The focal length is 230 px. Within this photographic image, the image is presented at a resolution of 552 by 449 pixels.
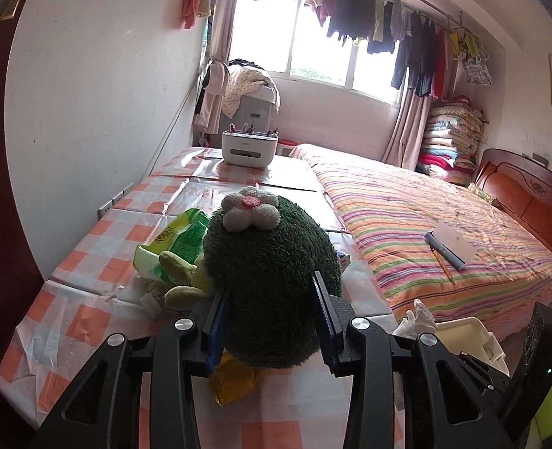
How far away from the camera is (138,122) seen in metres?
0.779

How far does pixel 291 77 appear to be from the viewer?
7.591ft

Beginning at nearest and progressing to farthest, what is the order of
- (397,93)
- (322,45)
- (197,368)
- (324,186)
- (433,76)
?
(197,368) → (324,186) → (433,76) → (322,45) → (397,93)

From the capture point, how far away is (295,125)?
2586mm

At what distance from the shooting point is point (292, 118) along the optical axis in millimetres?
2552

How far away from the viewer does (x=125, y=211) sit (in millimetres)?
450

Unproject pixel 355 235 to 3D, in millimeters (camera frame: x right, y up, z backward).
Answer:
(205, -29, -578)

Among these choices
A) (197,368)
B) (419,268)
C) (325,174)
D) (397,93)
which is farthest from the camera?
(397,93)

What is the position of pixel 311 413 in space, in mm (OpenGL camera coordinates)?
(38, -192, -179)

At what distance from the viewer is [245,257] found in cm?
10.7

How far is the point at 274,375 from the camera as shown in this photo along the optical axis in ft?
0.709

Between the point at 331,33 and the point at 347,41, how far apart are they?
44.0cm

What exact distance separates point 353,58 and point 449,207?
2.338 meters

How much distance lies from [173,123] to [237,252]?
52.30 inches

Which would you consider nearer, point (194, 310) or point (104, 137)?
point (194, 310)

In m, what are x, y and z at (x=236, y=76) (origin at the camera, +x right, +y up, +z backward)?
(-0.343, 1.318, -1.769)

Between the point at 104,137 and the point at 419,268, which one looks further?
the point at 104,137

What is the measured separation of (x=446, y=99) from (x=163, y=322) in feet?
11.401

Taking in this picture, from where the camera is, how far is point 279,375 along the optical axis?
0.712ft

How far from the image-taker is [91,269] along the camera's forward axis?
0.926ft

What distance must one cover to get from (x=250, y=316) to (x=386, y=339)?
62 mm

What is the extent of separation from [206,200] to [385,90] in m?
2.975

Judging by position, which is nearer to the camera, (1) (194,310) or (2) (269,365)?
(1) (194,310)
